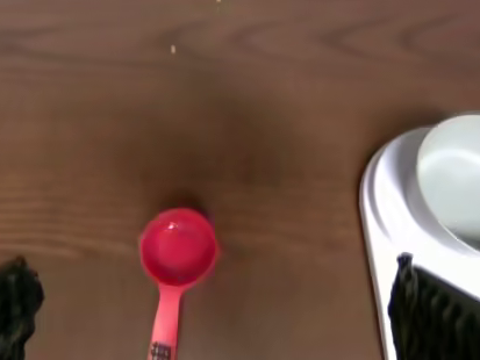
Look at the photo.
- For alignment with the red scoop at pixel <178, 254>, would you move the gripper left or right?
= left
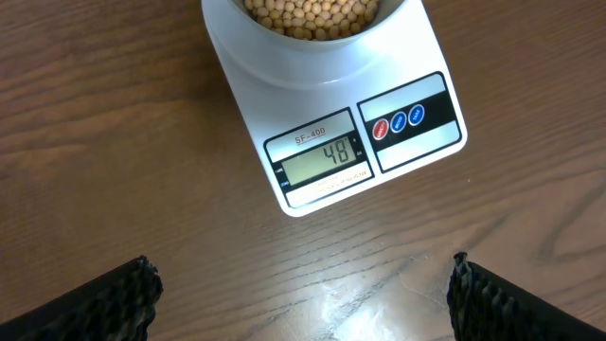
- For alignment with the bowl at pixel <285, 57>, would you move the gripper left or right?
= left
